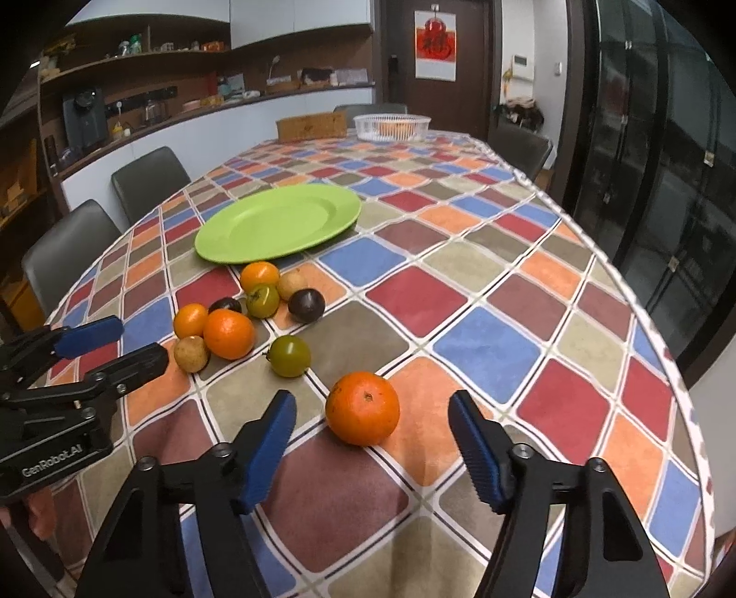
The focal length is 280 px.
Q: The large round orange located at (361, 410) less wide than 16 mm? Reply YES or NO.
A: NO.
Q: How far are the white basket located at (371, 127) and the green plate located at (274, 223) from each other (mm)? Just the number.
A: 652
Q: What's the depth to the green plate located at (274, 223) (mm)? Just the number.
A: 347
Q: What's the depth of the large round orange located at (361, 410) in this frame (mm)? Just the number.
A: 137
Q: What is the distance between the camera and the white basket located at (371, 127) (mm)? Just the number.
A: 765
